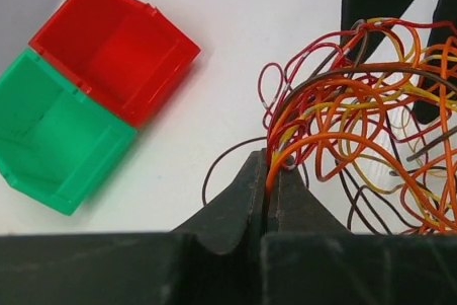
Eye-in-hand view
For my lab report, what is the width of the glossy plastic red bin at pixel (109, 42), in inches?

About 4.7 in.

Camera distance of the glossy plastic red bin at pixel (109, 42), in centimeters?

About 55.3 cm.

